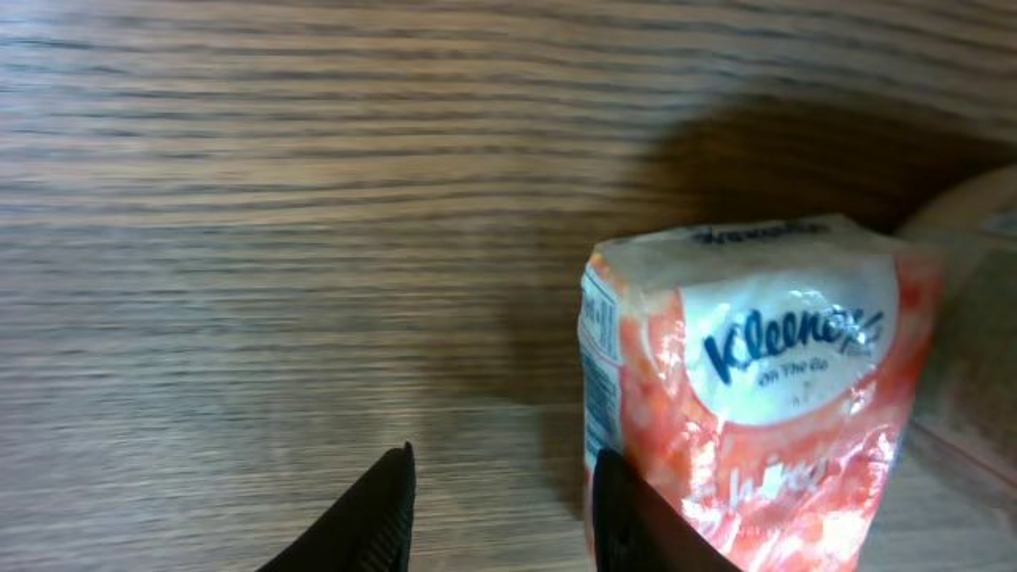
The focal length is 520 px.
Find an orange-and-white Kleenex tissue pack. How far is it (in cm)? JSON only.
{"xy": [747, 382], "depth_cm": 7.9}
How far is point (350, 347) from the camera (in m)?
0.094
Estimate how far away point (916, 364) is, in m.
0.086
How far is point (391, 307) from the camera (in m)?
0.093
